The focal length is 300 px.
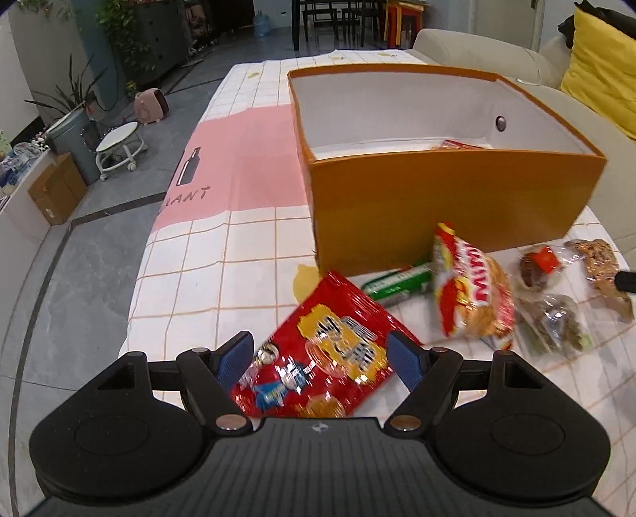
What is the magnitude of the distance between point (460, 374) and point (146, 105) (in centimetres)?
209.9

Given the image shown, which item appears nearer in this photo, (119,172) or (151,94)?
(119,172)

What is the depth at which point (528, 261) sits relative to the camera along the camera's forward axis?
0.205 meters

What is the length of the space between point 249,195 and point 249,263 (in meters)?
0.100

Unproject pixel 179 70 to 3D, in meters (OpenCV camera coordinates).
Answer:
(-1.651, -2.292, 2.628)

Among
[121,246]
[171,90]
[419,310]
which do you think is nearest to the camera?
[419,310]

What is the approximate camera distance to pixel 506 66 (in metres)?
0.699

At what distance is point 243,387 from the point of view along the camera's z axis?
0.587 ft

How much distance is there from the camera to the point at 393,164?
16.5 cm

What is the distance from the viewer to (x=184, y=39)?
8.823ft

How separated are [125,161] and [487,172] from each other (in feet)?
4.974

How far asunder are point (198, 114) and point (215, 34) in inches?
157.99

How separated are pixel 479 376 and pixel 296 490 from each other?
0.240 feet

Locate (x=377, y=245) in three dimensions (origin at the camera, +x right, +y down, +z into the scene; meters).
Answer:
(0.043, -0.016, 0.221)

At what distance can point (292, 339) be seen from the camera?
0.635 feet

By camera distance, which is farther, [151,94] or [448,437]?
[151,94]

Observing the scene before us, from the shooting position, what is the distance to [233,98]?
0.546 m

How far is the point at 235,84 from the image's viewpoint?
2.029 ft

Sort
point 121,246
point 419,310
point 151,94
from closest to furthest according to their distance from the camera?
point 419,310 < point 121,246 < point 151,94

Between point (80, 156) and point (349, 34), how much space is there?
135.13 inches

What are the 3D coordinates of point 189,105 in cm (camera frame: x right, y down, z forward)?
(-89.2, -109.6, 167.3)

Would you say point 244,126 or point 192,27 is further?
point 192,27

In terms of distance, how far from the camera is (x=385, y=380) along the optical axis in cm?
17.6
